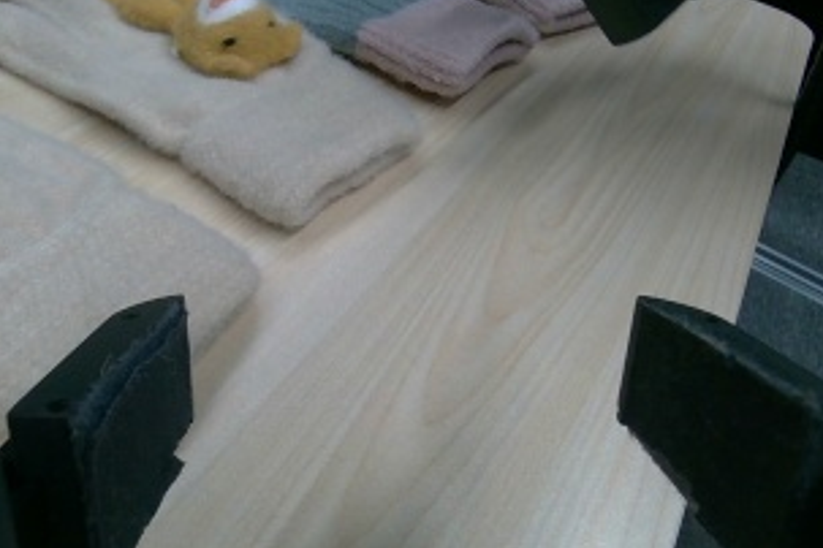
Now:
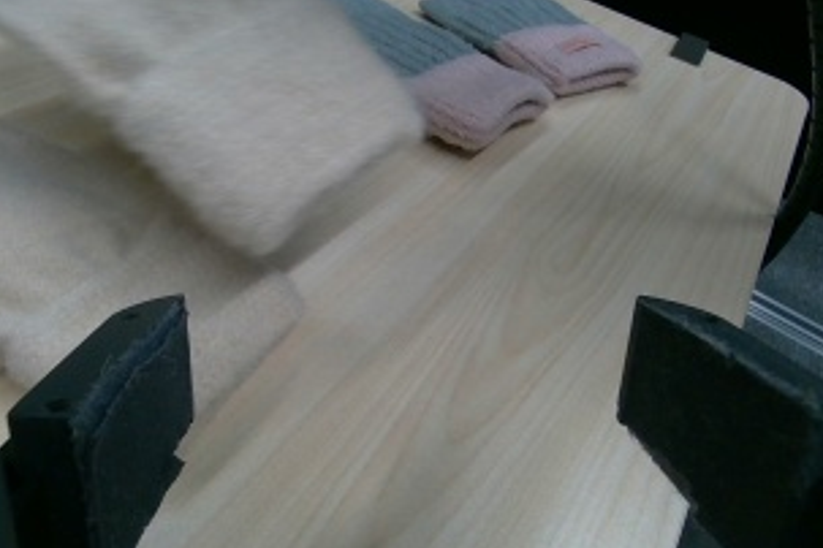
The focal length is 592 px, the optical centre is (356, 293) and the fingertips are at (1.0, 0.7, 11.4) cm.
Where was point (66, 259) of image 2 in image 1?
out of view
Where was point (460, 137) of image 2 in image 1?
[435, 81]
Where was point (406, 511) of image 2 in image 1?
[379, 503]
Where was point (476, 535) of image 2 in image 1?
[458, 527]
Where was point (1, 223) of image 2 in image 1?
out of view
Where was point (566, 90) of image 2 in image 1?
[552, 28]
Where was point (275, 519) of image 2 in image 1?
[232, 518]
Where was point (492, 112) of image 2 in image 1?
[471, 54]
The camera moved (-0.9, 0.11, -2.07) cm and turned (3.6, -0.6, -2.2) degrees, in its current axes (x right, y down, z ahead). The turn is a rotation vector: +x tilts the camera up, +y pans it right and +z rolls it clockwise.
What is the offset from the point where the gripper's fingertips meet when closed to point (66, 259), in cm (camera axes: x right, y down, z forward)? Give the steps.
In image 1: out of view, so can't triangulate
Depth by eye ≈ 17.9 cm
Right of the camera = (x - centre x) * depth / focal length = (66 - 356) * 17.9 / 592 = -8.8 cm
Down from the camera = (y - centre y) * depth / focal length = (259 - 293) * 17.9 / 592 = -1.0 cm
From the fingertips = (right, down, depth) - fingertips = (-8.8, -1.0, 17.9) - (1.0, 0.7, 11.4) = (-9.8, -1.7, 6.5) cm
Between the fingers? no
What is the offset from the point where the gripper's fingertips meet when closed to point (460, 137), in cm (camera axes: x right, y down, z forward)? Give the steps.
In image 1: (435, 81)
Lens distortion: small
Corrected for the turn = (435, 81) rotated by (-3.6, 0.6, 2.2) degrees = (447, 125)
Disparity in x = 447 - 460 = -13 px
Pixels from centre = 447 - 356 = 91 px
Depth = (focal length * move right - pixels from centre * move ahead) / disparity = (592 * (-0.9) - 91 * (-2.07)) / (-13) = (-532.8 - (-188.37)) / (-13) = -344.43 / (-13) = 26.5 cm
Right of the camera = (x - centre x) * depth / focal length = (460 - 356) * 26.5 / 592 = 4.7 cm
Down from the camera = (y - centre y) * depth / focal length = (137 - 293) * 26.5 / 592 = -7.0 cm
From the fingertips = (right, down, depth) - fingertips = (4.7, -7.0, 26.5) - (1.0, 0.7, 11.4) = (3.7, -7.7, 15.1) cm
Between the fingers? no
